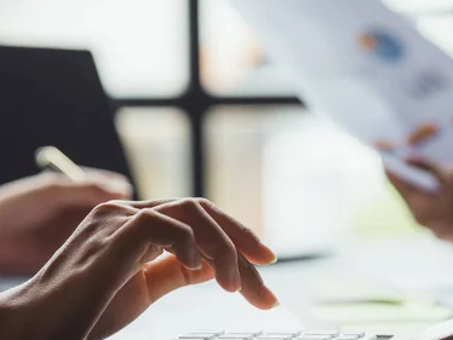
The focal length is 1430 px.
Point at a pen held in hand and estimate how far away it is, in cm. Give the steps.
Position in the image: (58, 163)
Endpoints: (36, 151), (85, 178)
Size in the image = √((85 − 36)² + (178 − 151)²) = 56 px
True size ≈ 3.8 cm
Depth = focal length × true size ÷ size in the image = 1430 × 3.8 ÷ 56 = 97.0 cm
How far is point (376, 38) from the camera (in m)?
0.92
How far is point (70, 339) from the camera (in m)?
0.61
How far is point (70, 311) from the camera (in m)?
0.60
